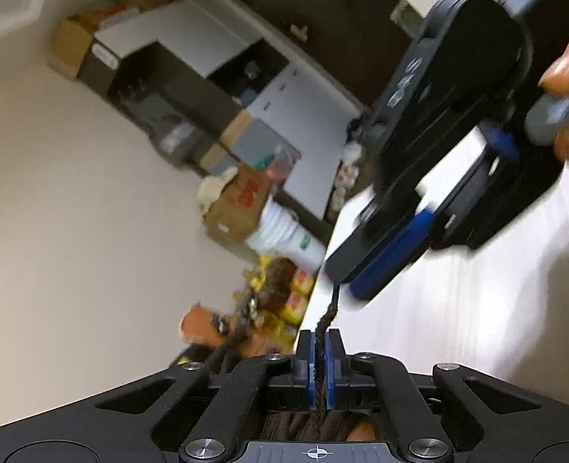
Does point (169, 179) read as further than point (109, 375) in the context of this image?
Yes

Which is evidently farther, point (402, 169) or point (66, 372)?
point (66, 372)

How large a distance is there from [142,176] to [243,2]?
1.985 meters

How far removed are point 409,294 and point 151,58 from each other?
8.282ft

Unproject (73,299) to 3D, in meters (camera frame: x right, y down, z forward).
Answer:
(-0.985, 0.304, 1.555)

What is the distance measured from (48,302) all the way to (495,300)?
176.0 cm

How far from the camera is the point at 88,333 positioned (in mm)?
1524

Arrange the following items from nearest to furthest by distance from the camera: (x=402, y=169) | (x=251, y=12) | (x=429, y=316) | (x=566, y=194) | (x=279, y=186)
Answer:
(x=402, y=169) < (x=566, y=194) < (x=429, y=316) < (x=279, y=186) < (x=251, y=12)

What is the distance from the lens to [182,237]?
2.100 metres

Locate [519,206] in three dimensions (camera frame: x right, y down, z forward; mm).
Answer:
(94, -11, 132)

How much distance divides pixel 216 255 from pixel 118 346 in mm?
804

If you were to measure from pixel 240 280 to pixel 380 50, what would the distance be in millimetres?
2285

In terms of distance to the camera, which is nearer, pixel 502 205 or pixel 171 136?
pixel 502 205

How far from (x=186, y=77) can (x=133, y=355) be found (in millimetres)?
1741

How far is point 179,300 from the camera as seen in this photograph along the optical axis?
1.907 metres

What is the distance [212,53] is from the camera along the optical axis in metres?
2.480

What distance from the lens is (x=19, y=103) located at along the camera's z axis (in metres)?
1.748

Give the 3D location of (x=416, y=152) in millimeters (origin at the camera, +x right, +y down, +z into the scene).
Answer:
(43, -26, 118)

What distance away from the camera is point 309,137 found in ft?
8.794

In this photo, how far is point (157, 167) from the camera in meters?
2.208

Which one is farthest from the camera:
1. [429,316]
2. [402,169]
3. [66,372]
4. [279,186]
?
[279,186]

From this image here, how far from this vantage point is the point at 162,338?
1.749 m

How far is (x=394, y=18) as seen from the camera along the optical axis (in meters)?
2.484
